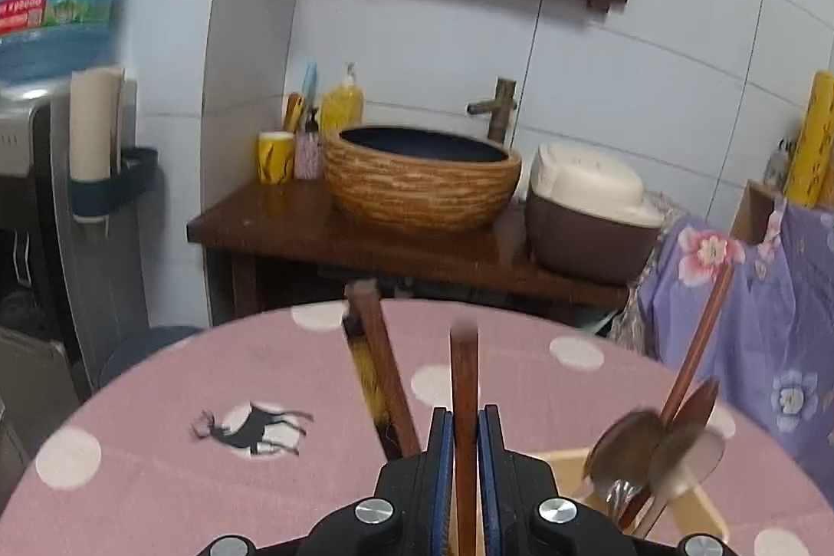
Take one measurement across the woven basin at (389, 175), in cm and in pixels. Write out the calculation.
Actual size ≈ 34.0 cm
Opposite edges: (324, 167), (513, 191)
Size in the image = sqrt((513 - 324)^2 + (191 - 167)^2) = 191 px
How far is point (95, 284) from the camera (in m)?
0.662
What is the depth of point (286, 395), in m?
0.418
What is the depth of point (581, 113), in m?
1.080
